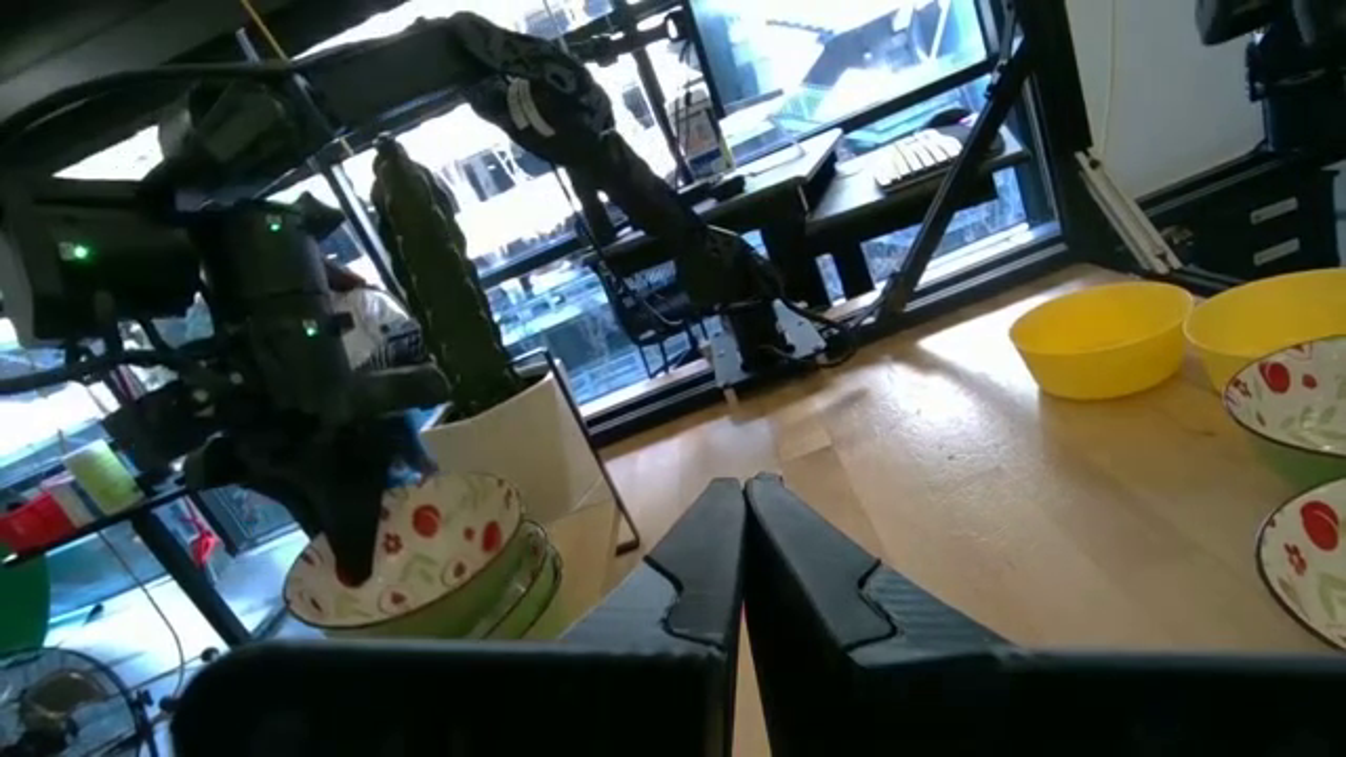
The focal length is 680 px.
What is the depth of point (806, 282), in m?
1.162
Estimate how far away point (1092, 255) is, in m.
0.710
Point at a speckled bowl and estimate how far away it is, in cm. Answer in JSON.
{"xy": [1288, 392], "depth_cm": 35.9}
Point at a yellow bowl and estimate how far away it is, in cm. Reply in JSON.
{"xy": [1119, 316], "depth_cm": 53.1}
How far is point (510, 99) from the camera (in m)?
0.530
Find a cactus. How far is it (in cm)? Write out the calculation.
Location: (417, 228)
Endpoints: (403, 286), (470, 260)
Size in the image = √((470 - 403)² + (286 - 260)²) = 72 px
True size ≈ 5.8 cm
Distance = focal length × true size / size in the image = 680 × 5.8 / 72 = 54.8 cm
